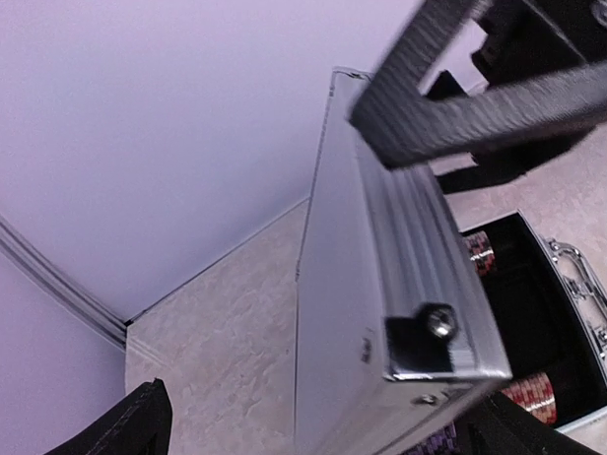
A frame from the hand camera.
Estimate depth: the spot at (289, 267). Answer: 43.9 cm
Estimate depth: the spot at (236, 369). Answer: 36.1 cm
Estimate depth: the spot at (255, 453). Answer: 27.7 cm
